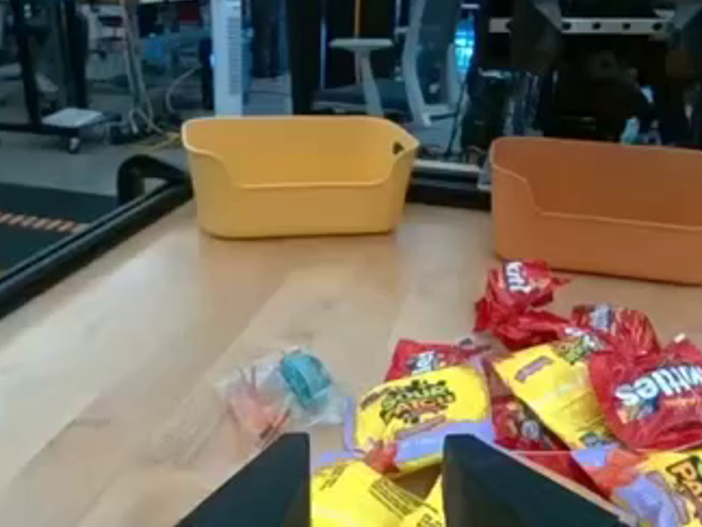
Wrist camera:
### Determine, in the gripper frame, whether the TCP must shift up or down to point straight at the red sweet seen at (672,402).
Down

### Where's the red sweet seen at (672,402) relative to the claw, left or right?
Right

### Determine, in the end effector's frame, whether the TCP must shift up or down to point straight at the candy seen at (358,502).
Down

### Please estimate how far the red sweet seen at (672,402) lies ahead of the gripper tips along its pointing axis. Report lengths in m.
Approx. 0.19 m

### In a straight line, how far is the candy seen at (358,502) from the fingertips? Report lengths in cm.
Approx. 20 cm

